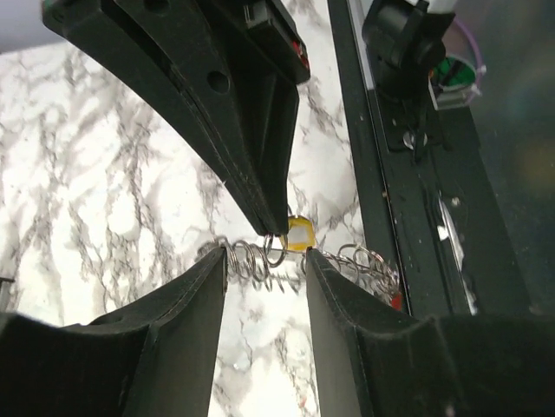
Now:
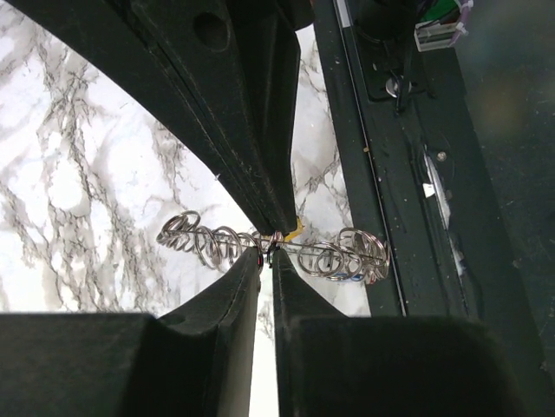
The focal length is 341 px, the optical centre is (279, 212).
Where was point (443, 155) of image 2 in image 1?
[457, 201]
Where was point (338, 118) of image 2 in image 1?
[360, 166]
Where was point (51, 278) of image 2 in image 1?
[100, 292]
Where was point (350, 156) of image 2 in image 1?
[369, 200]
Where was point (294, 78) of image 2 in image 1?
[292, 118]
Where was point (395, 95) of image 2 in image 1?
[411, 146]
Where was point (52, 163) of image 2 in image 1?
[114, 195]
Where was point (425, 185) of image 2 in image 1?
[439, 228]
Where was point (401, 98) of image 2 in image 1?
[416, 149]
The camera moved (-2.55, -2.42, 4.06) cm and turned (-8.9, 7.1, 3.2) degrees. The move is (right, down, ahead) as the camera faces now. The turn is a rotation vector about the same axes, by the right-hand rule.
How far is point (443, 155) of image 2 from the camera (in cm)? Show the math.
Same point in image 1: (457, 201)
Lens distortion: small
Corrected for the turn = (457, 201) rotated by (8.9, -7.1, -3.2) degrees = (407, 141)
Shift in x = 407 - 443 = -36 px
Pixels from centre = 407 - 279 = 128 px
Depth = (focal length * move right - pixels from centre * move ahead) / shift = (341 * (-2.55) - 128 * 4.06) / (-36) = (-869.55 - 519.68) / (-36) = -1389.23 / (-36) = 38.6 cm
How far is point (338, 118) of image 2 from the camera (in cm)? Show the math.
Same point in image 1: (360, 166)
Lens distortion: small
Corrected for the turn = (360, 166) rotated by (8.9, -7.1, -3.2) degrees = (314, 109)
Shift in x = 314 - 338 = -24 px
Pixels from centre = 314 - 279 = 35 px
Depth = (focal length * move right - pixels from centre * move ahead) / shift = (341 * (-2.55) - 35 * 4.06) / (-24) = (-869.55 - 142.1) / (-24) = -1011.65 / (-24) = 42.2 cm
